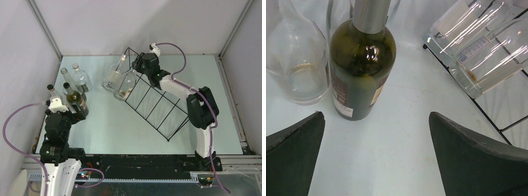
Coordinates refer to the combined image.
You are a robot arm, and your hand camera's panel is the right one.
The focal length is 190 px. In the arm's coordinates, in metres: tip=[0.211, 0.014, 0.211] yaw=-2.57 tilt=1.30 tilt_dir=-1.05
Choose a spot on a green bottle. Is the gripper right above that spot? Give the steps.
Green bottle: at (362, 62)
Going straight down, the gripper lands at: (357, 148)
Gap right in the picture ≈ -0.011 m (measured in the arm's xy plane; from this camera angle, the point appears right of the landing spot)
Gap up in the picture ≈ 0.056 m
Picture right, in the arm's axes = (cos(yaw), sin(yaw)) = (cos(-2.57), sin(-2.57)) = (-0.841, -0.541)
Picture up, in the arm's axes = (-sin(yaw), cos(yaw)) = (0.541, -0.841)
Move = gap right × picture right + gap up × picture up = -0.011 × (-0.841, -0.541) + 0.056 × (0.541, -0.841) = (0.040, -0.041) m
Goal = tip + move = (0.211, 0.014) + (0.040, -0.041) = (0.251, -0.027) m
Distance to move = √(0.040² + (-0.041)²) = 0.057 m
Lined up (within 0.02 m)? 0.057 ≥ 0.02, so no
